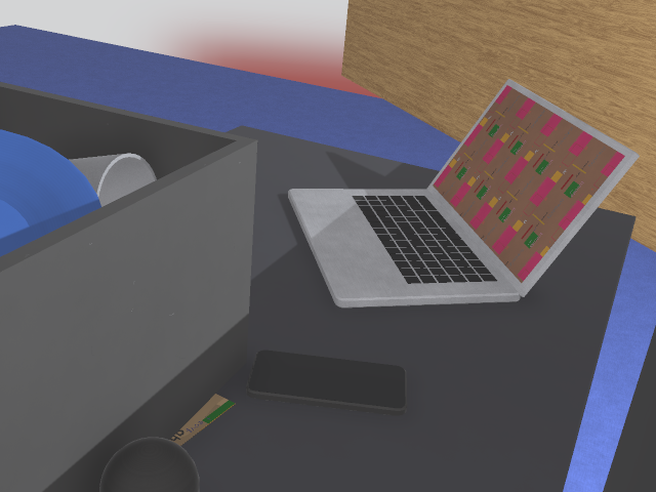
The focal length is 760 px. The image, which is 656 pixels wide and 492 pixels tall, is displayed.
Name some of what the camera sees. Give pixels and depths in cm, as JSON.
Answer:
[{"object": "laptop", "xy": [467, 212], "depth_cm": 103.5}]

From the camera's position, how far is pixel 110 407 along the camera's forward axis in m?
0.522

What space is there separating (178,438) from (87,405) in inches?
5.40

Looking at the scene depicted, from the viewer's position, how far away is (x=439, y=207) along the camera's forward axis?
1091 millimetres

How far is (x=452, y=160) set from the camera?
1131mm

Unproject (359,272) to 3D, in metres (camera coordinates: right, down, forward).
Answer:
(0.036, 0.030, 0.887)

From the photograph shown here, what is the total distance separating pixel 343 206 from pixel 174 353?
515 millimetres

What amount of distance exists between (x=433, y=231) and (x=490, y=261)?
3.92 inches

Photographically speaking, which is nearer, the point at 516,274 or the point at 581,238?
the point at 516,274

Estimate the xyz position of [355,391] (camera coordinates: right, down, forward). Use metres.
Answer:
(0.024, 0.130, 0.684)

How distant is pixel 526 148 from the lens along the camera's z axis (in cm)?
99.1

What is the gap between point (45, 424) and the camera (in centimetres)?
46.0

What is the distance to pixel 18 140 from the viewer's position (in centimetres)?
59.5

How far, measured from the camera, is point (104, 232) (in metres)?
0.466

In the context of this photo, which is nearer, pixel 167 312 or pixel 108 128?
pixel 167 312

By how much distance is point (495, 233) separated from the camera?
96.2 centimetres

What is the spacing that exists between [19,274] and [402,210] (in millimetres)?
716

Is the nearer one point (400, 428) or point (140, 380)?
point (140, 380)
